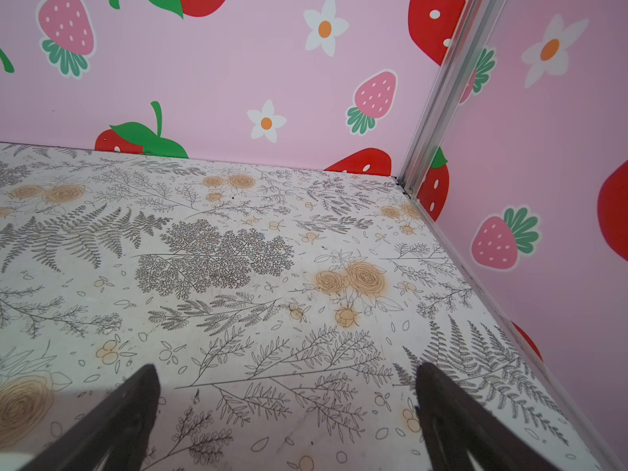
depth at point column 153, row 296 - 218 mm
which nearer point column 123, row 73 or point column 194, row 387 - point column 194, row 387
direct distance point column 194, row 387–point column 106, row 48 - 429 mm
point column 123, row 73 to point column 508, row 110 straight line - 519 mm
